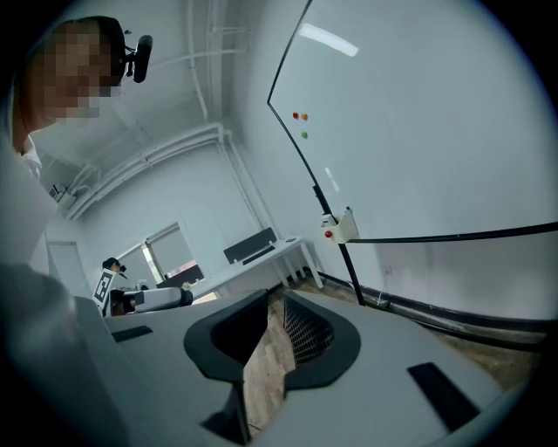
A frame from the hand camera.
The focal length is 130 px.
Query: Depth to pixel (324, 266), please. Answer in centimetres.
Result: Roughly 166 centimetres
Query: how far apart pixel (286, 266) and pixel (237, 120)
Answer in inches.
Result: Roughly 111 inches
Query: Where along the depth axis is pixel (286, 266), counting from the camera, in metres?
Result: Roughly 2.18 metres
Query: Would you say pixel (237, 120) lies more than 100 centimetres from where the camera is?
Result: Yes
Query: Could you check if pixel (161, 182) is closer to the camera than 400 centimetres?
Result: Yes
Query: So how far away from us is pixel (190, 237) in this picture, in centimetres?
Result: Roughly 183 centimetres
